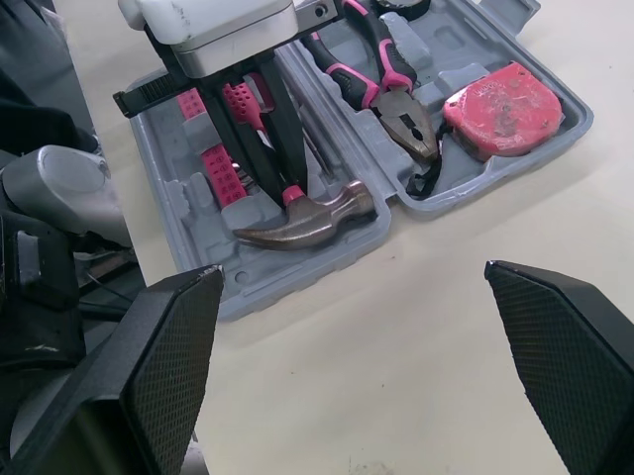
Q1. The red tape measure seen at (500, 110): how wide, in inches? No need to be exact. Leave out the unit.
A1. 2

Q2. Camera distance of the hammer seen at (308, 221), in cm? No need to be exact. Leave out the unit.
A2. 22

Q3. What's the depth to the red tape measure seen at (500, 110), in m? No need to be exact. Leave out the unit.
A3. 0.23

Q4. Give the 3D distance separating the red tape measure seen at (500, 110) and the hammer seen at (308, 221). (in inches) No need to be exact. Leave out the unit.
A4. 5

